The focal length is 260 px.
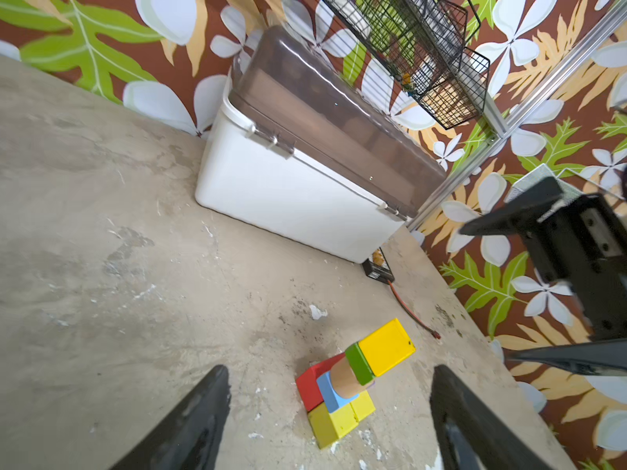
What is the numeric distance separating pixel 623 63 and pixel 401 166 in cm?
71.6

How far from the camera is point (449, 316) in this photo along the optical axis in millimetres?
607

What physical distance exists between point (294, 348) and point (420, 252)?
0.601 m

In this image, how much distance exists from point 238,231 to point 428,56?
0.496 m

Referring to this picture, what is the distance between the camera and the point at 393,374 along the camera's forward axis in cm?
36.3

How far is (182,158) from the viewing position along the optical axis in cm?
41.0

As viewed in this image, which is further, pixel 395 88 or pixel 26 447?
pixel 395 88

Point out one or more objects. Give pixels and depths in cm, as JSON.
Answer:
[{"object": "tan cylinder", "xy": [344, 378], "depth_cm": 23.0}]

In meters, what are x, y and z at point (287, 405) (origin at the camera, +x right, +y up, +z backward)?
(-0.023, -0.151, -0.254)

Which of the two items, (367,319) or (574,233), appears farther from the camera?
(367,319)

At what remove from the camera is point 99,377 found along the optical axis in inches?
7.59

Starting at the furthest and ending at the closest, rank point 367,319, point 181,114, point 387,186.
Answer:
point 181,114 → point 367,319 → point 387,186

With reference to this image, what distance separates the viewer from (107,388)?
191mm

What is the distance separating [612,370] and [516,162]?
29.11 inches

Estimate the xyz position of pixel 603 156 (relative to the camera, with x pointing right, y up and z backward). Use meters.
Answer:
(0.694, 0.174, -0.579)

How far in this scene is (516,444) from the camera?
0.192 ft

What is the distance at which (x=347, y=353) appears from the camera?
230 millimetres

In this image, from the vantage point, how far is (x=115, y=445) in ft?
0.576
